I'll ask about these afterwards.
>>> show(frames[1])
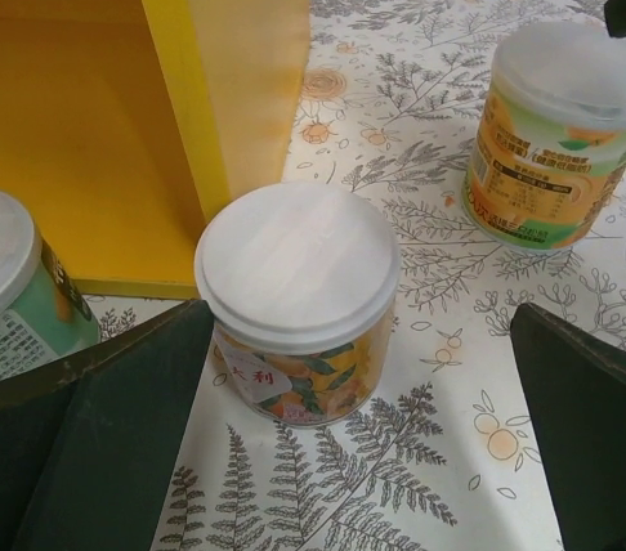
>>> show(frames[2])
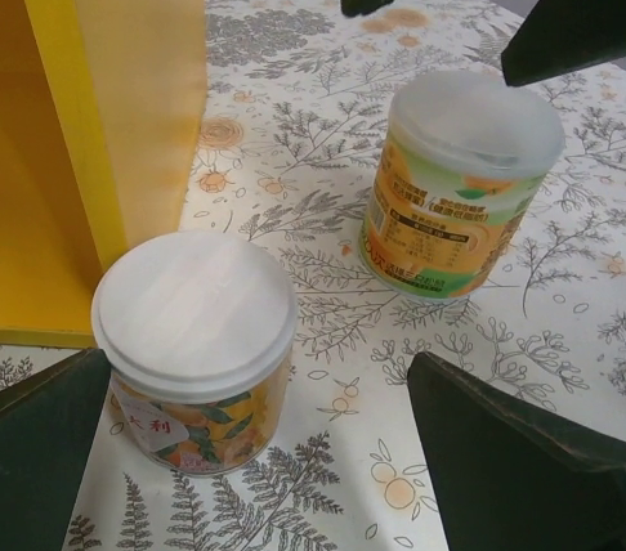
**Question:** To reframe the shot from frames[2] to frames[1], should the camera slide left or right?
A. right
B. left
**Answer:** B. left

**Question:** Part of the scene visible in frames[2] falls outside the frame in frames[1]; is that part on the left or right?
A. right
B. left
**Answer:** A. right

